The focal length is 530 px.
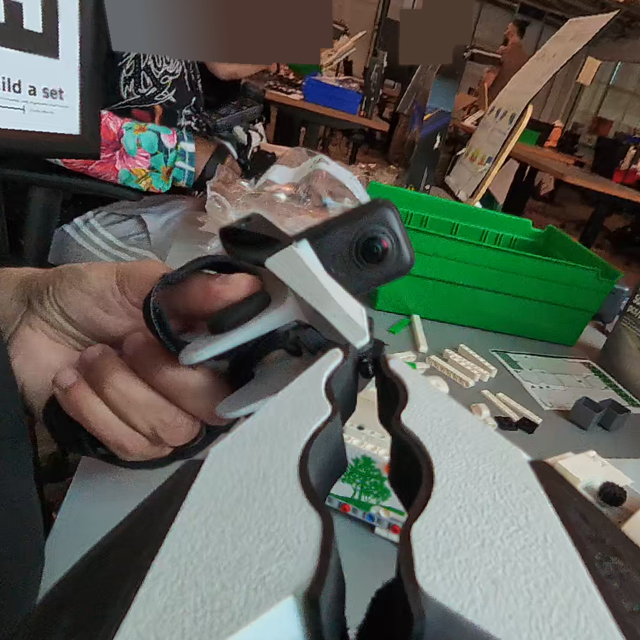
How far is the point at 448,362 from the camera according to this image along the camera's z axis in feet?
1.71

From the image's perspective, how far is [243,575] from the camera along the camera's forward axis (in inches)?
2.75

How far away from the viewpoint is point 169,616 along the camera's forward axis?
0.213 ft

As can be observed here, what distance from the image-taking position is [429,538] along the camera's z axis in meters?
0.07

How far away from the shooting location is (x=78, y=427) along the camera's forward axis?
9.47 inches

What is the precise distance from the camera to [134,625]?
64mm

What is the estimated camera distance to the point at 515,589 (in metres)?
0.06

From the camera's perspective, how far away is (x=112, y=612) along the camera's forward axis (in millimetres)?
66

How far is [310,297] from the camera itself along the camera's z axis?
0.580 feet
